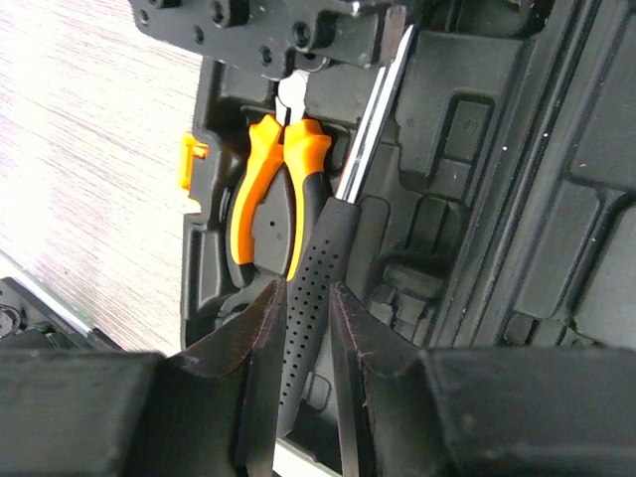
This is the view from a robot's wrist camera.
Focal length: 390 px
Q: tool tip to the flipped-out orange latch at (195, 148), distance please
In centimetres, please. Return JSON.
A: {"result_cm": 10.4}
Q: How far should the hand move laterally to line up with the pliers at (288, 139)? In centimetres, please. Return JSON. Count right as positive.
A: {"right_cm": -0.9}
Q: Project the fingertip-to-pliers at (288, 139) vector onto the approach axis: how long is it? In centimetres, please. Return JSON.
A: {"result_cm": 7.0}
